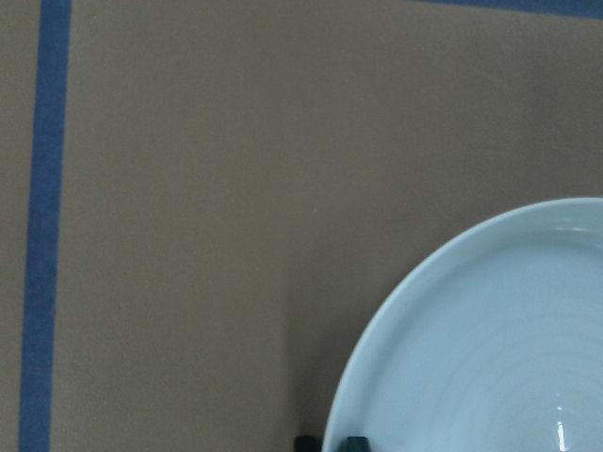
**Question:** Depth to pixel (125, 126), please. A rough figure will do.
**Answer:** About 15cm from the camera.

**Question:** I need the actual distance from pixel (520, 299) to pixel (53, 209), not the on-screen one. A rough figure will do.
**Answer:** Best guess: 17cm.

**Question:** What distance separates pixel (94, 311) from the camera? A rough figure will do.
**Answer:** 15cm from the camera.

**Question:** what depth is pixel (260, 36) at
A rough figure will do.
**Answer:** Maybe 16cm.

